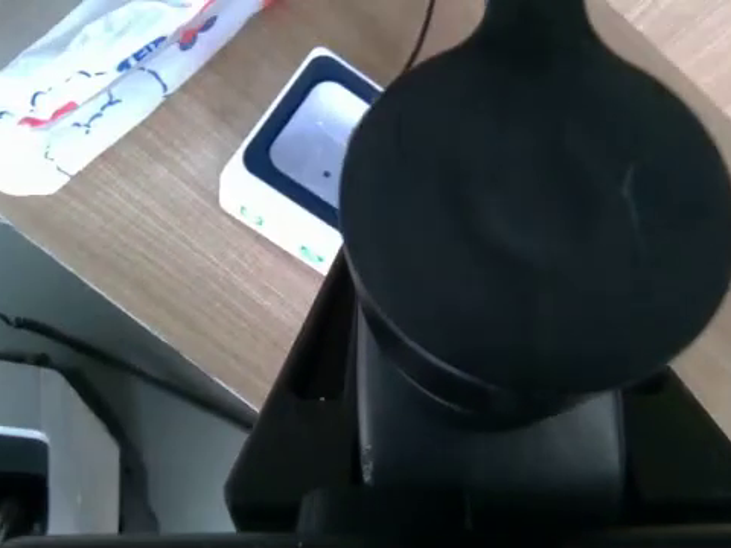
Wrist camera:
### What's the depth to the point at (139,111) (millimeters)? Tell me briefly.
Estimated at 330 millimeters.

### Hey, which is nearer the camera, the point at (194,34) or the point at (25,54)? Tell me briefly.
Looks like the point at (25,54).

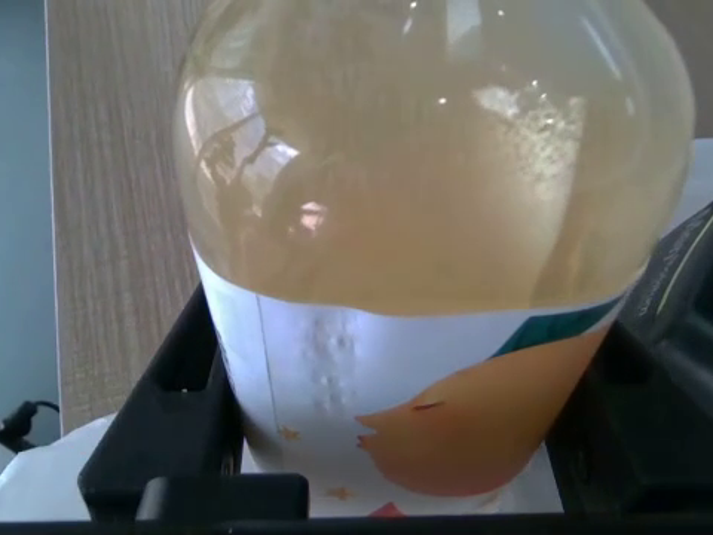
### What's the depth to the point at (3,48) (millimeters)? Tell me briefly.
Estimated at 971 millimeters.

### Hey, which is nearer the camera, the point at (31,422) or the point at (137,274)? Tell me briefly.
Looks like the point at (137,274).

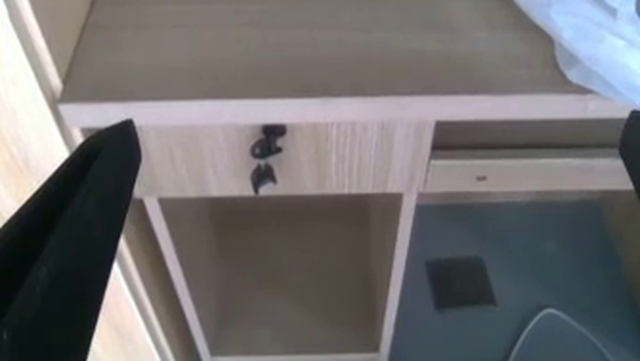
### What's the depth to the point at (556,106) (millimeters)? Tell me briefly.
Estimated at 495 millimeters.

### Hey, which is nearer the camera, the point at (451,65) or the point at (79,300)? Tell me briefly.
Looks like the point at (79,300).

